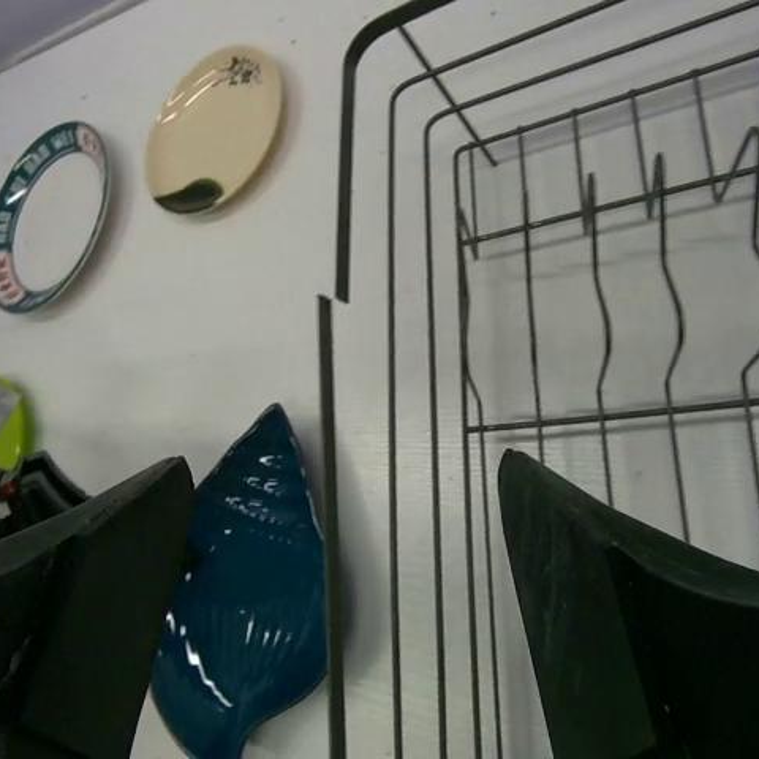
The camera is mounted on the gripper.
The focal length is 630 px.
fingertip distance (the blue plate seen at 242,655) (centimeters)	28
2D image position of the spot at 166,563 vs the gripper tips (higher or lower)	lower
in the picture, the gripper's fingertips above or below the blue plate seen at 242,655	above
